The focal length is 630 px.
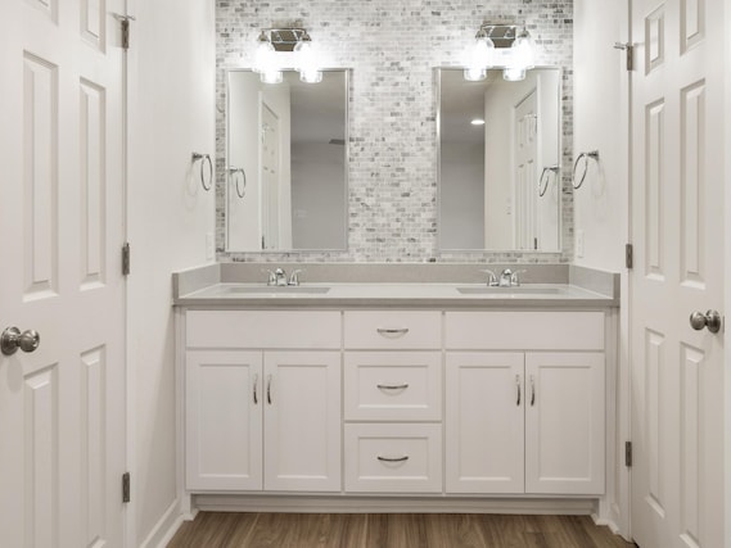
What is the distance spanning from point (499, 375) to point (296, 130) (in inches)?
60.6

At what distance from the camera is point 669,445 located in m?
1.96

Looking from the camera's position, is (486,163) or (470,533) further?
(486,163)

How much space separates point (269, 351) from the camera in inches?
98.7

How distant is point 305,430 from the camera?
8.22 feet

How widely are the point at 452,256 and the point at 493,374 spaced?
0.78 m

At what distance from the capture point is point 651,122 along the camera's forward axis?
2085 millimetres

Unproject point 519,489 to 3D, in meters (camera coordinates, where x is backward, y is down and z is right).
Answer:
(-2.47, 0.86, 0.61)

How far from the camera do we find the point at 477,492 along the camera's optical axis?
97.4 inches

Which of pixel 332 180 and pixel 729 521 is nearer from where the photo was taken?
pixel 729 521

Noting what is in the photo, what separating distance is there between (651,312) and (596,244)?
598 millimetres

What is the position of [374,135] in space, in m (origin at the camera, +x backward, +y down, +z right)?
(-3.08, -0.68, 0.04)

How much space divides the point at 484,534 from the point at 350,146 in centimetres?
185

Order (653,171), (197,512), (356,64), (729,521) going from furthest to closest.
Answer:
(356,64), (197,512), (653,171), (729,521)

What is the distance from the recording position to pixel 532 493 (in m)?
2.47

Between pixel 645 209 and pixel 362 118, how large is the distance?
4.81ft

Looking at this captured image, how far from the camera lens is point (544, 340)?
244 centimetres

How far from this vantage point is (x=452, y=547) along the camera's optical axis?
227 cm

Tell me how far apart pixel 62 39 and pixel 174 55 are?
0.86 metres

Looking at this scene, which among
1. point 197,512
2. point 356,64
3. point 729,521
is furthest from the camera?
point 356,64

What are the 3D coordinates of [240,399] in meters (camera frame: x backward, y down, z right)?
(-2.51, 0.50, -0.50)

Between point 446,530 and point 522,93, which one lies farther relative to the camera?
point 522,93

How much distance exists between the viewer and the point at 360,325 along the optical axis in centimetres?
249
